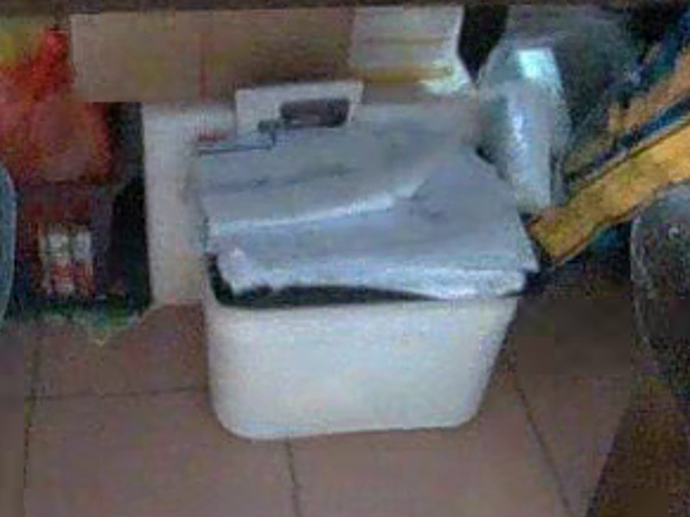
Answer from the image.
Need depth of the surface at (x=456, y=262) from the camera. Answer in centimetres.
92.4
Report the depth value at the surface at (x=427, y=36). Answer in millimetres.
1090
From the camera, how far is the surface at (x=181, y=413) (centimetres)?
107.7
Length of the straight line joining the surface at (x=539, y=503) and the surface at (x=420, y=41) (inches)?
20.1
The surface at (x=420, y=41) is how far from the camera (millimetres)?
1093
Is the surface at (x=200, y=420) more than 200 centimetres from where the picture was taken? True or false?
False
